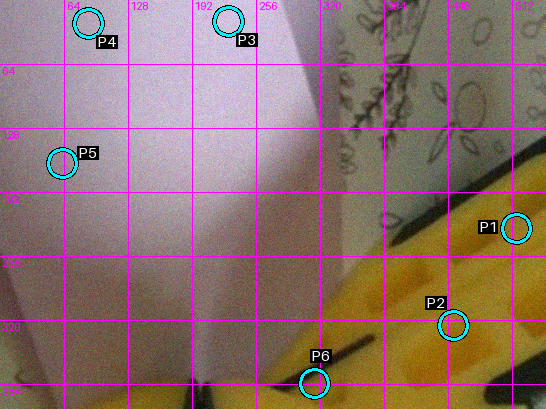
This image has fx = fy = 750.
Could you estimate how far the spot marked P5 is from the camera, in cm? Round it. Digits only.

8

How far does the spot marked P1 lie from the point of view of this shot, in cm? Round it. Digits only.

10

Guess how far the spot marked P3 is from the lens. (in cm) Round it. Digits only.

9

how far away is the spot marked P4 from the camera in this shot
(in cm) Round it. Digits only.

8

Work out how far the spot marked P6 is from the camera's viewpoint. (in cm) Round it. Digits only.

10

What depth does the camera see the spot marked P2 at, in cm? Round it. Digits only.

9

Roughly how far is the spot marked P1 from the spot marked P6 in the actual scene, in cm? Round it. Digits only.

3

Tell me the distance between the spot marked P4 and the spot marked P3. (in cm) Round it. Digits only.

2

